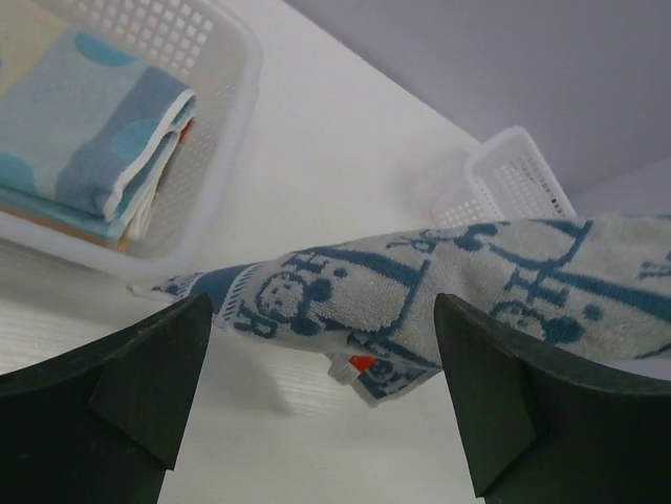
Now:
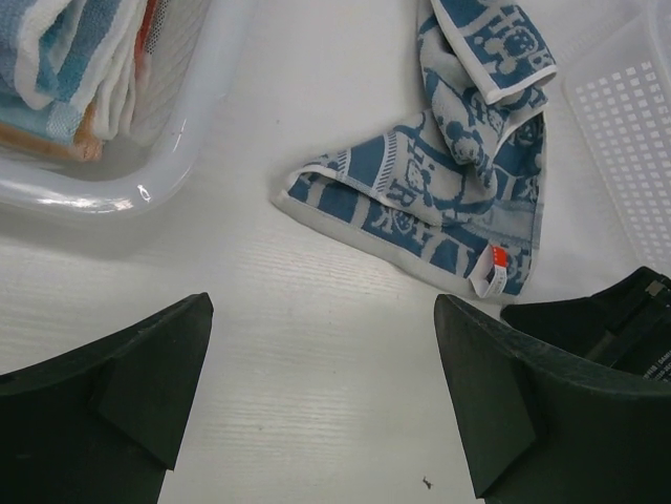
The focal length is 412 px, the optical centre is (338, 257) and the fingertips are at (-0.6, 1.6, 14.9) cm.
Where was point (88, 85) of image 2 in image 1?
[132, 209]
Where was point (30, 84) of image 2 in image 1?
[113, 208]
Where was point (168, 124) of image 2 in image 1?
[175, 233]
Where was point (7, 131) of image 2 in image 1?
[78, 234]
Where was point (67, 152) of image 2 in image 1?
[112, 246]
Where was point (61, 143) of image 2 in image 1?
[110, 241]
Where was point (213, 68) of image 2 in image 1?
[208, 203]
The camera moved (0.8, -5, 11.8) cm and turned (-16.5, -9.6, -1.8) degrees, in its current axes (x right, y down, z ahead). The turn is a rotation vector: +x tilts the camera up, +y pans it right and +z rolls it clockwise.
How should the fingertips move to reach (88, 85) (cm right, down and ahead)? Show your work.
In image 1: (132, 209)
Lens distortion: small
Corrected for the turn = (132, 209) rotated by (16.5, 9.6, 1.8) degrees = (204, 83)
Disparity in x = 204 - 88 = 116 px
Pixels from centre = 204 - 338 = -134 px
Depth = (focal length * move right - pixels from centre * move ahead) / disparity = (412 * 0.8 - (-134) * 11.8) / 116 = (329.6 - (-1581.2)) / 116 = 1910.8 / 116 = 16.5 cm
Right of the camera ≈ -10.2 cm
Down from the camera ≈ -7.0 cm
Offset = (right, down, depth) - fingertips = (-10.2, -7.0, 16.5) - (-0.6, 1.6, 14.9) = (-9.6, -8.6, 1.6) cm
Would the fingertips close on that exact spot? no
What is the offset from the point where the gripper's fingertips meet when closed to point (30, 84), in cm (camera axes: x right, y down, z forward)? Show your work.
In image 1: (113, 208)
Lens distortion: small
Corrected for the turn = (113, 208) rotated by (16.5, 9.6, 1.8) degrees = (186, 82)
Disparity in x = 186 - 30 = 156 px
Pixels from centre = 186 - 338 = -152 px
Depth = (focal length * move right - pixels from centre * move ahead) / disparity = (412 * 0.8 - (-152) * 11.8) / 156 = (329.6 - (-1793.6)) / 156 = 2123.2 / 156 = 13.6 cm
Right of the camera ≈ -10.3 cm
Down from the camera ≈ -5.8 cm
Offset = (right, down, depth) - fingertips = (-10.3, -5.8, 13.6) - (-0.6, 1.6, 14.9) = (-9.7, -7.4, -1.3) cm
Would the fingertips close on that exact spot? no
